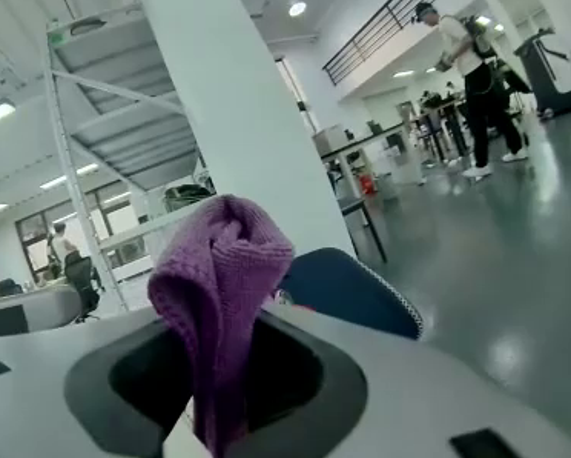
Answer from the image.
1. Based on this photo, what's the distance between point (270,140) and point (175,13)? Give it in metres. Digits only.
0.46
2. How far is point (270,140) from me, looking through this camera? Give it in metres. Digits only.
0.54
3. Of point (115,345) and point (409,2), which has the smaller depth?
point (115,345)
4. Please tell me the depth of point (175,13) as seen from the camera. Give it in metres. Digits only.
0.41
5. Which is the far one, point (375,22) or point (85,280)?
point (375,22)
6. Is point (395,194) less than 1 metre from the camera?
no
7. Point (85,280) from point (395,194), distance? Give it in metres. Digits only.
3.83
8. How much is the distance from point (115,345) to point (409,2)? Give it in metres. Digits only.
6.39
